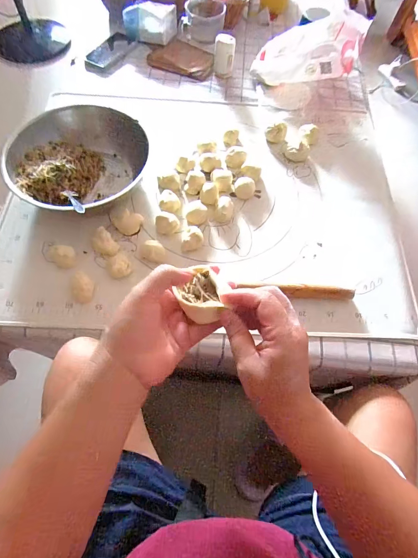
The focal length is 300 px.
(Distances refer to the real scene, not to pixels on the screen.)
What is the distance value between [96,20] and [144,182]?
173.8 centimetres

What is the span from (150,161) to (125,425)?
0.548 metres

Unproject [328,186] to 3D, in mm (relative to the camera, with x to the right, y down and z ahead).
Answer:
(259, -200, 661)

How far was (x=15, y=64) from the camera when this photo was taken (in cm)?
162.8

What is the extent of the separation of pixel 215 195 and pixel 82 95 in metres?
0.459

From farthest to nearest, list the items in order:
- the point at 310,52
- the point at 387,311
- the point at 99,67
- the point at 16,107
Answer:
the point at 16,107 > the point at 99,67 > the point at 310,52 > the point at 387,311

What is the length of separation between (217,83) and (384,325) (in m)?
0.717

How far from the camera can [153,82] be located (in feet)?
2.624

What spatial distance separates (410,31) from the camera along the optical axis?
161.1 cm

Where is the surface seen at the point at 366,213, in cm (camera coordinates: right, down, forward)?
(32.9, -13.6, 63.2)

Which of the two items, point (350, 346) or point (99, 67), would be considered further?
point (99, 67)

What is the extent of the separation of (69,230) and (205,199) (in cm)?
26.6

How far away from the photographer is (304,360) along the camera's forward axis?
25.7cm

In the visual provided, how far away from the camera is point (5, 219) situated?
0.579 metres

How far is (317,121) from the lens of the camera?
0.737m

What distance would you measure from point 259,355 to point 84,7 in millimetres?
2325

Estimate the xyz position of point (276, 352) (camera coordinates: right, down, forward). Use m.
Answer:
(0.054, 0.059, 0.239)

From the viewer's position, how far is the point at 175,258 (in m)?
0.561

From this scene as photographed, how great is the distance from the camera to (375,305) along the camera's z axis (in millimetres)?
541

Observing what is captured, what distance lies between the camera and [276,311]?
252 millimetres

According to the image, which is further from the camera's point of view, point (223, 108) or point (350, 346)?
point (223, 108)

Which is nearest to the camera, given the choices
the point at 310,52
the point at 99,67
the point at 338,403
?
the point at 338,403

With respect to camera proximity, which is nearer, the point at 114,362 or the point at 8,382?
the point at 114,362
